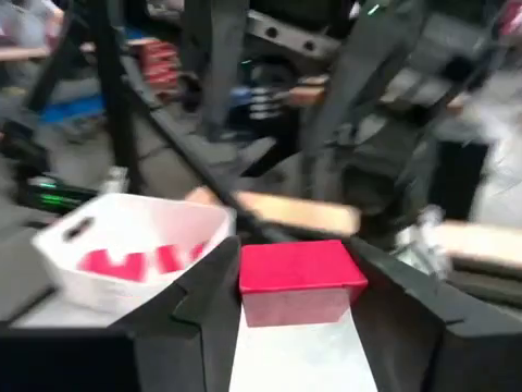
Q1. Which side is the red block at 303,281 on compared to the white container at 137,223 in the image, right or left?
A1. right

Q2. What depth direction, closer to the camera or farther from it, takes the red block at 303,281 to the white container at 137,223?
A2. farther

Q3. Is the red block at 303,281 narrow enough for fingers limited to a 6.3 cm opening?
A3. yes

